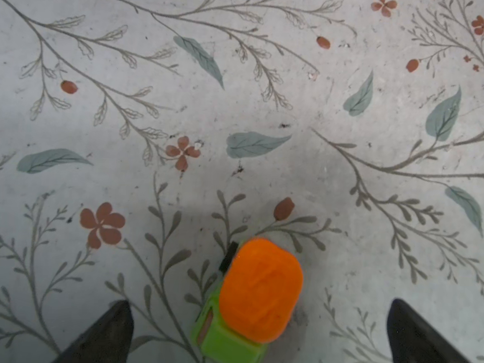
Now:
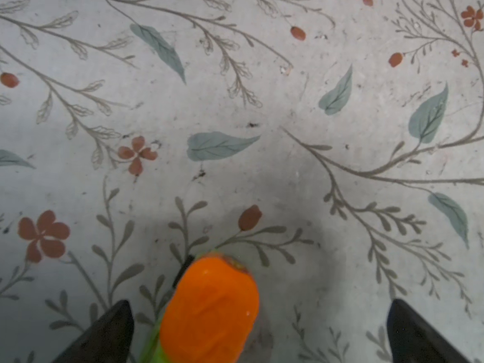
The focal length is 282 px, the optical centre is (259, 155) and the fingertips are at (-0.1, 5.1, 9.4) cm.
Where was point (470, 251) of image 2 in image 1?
out of view
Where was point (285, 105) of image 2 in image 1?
[313, 108]
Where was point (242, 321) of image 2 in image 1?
[290, 292]
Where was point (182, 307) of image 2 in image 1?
[239, 280]
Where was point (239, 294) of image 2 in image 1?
[287, 269]
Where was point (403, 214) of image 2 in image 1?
[422, 206]
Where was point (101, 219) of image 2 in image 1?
[152, 210]
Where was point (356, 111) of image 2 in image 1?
[377, 112]
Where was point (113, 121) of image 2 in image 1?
[160, 123]
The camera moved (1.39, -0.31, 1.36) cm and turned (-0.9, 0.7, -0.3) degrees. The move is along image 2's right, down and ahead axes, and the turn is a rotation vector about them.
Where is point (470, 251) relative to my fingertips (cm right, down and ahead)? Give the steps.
Match in image 1: out of view, so can't triangulate
Depth by eye ≈ 12.7 cm
Right of the camera ≈ 9.5 cm
Down from the camera ≈ 4.0 cm
Offset = (right, down, depth) − fingertips = (9.5, 4.0, 12.7) − (-0.1, 5.1, 9.4) = (9.6, -1.1, 3.3) cm
Would the fingertips close on that exact spot? no
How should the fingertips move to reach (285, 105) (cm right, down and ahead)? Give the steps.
Match in image 1: (313, 108)
Lens distortion: small
Corrected for the turn = (313, 108) rotated by (0.9, -0.7, 0.3) degrees = (310, 104)
Disparity in x = 310 − 285 = 25 px
Pixels from centre = 310 − 259 = 51 px
Depth = (focal length × move right − pixels from centre × move ahead) / disparity = (282 × 1.39 − 51 × 1.36) / 25 = (391.98 − 69.36) / 25 = 322.62 / 25 = 12.9 cm
Right of the camera ≈ 1.2 cm
Down from the camera ≈ -2.1 cm
Offset = (right, down, depth) − fingertips = (1.2, -2.1, 12.9) − (-0.1, 5.1, 9.4) = (1.3, -7.2, 3.5) cm
Would the fingertips close on that exact spot? no
